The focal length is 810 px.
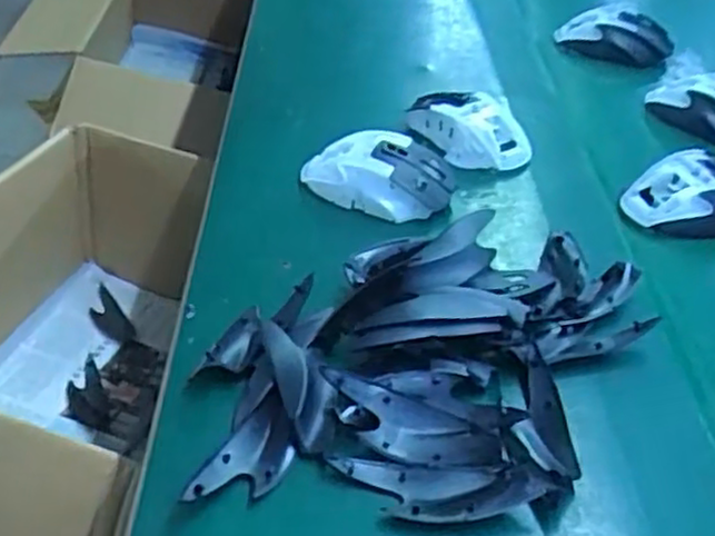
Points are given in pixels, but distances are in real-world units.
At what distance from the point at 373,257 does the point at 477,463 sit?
14.2cm

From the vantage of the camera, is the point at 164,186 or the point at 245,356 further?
the point at 164,186

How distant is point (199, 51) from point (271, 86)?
3.709 feet

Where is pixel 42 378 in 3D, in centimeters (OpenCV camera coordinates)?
(-32.8, 11.5, 83.1)

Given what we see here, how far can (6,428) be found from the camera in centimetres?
53.0

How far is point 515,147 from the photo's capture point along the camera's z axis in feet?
2.148

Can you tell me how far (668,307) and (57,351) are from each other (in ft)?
2.033

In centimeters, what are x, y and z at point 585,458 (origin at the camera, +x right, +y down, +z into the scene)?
(11.8, 9.9, 42.5)

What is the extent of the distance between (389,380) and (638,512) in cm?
13.9

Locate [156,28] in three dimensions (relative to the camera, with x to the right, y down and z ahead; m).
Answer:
(-0.450, -0.535, 1.793)

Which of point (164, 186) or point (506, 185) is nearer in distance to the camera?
point (506, 185)

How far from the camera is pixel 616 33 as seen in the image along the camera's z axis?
2.827 ft

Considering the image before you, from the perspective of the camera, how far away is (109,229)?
3.023ft

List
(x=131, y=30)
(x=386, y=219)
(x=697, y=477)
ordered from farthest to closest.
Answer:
(x=131, y=30) > (x=386, y=219) > (x=697, y=477)

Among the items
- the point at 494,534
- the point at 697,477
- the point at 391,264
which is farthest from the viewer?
the point at 391,264

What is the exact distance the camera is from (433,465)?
41.7 centimetres

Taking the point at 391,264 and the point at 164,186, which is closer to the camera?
the point at 391,264

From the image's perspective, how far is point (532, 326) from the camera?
1.625ft

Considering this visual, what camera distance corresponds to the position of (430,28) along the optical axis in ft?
2.877

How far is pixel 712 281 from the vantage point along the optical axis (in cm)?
57.6

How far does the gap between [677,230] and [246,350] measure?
33.6 cm

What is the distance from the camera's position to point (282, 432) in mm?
432

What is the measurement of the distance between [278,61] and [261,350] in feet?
1.395
